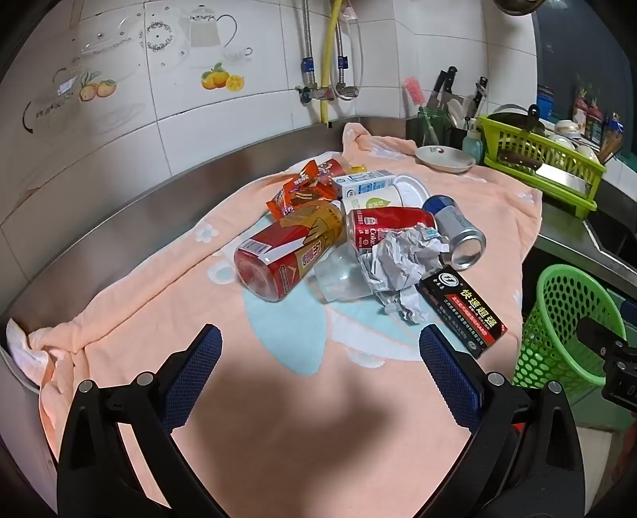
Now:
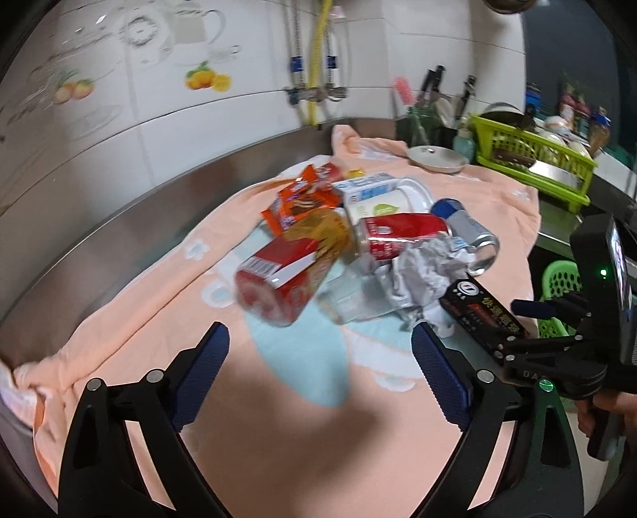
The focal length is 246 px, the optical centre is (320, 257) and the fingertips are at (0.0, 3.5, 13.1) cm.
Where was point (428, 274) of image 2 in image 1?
[402, 260]
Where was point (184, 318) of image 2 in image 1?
[189, 293]
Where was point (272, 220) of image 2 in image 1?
[275, 209]
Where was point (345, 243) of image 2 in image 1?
[338, 233]
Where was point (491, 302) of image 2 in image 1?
[470, 294]
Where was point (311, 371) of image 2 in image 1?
[293, 343]
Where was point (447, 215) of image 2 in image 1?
[436, 210]
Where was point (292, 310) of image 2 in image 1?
[280, 287]
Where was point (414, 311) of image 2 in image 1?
[392, 296]
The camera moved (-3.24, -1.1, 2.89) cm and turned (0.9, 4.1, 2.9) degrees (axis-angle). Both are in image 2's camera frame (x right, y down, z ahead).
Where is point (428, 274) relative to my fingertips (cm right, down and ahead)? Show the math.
Same point in image 1: (402, 260)
Lens distortion: too large to triangulate
Depth ≈ 19.9 cm
Right of the camera ≈ 9.5 cm
Down from the camera ≈ 1.5 cm
Offset = (right, down, depth) − fingertips = (9.5, 1.5, 19.9) − (0.0, 3.5, 13.1) = (9.5, -2.0, 6.8) cm
Between the fingers? no
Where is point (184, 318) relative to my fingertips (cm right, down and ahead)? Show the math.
Same point in image 1: (189, 293)
Lens distortion: too large to triangulate
Depth ≈ 25.4 cm
Right of the camera ≈ -16.2 cm
Down from the camera ≈ 7.3 cm
Offset = (right, down, depth) − fingertips = (-16.2, 7.3, 25.4) − (0.0, 3.5, 13.1) = (-16.2, 3.8, 12.3) cm
Between the fingers? no
